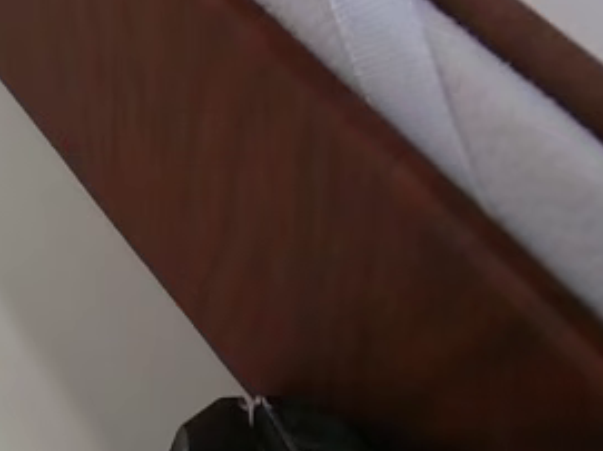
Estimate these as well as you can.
What's the distance from my viewpoint to the point at (92,107), in mm? Leave out the unit.
Answer:
107
Range to the point at (383,427), in mm? Leave out the unit.
Answer:
79
Can you tell how far the point at (423,258) is from the camera, in mm? Leave out the unit.
Answer:
66
Work out how far the point at (308,358) is from the camera's viewpoint. Use mm. Leave out the unit.
Answer:
85
From where this photo was taken, how far away is the point at (288,327), in mm? Leave out the unit.
Answer:
86
What's the as-the-crow-flies distance from the point at (92,107) to the point at (288,327), in mm? Leave out the unit.
Answer:
40
Depth to the point at (159,183), please. Use mm. Leave out the unit.
Answer:
98
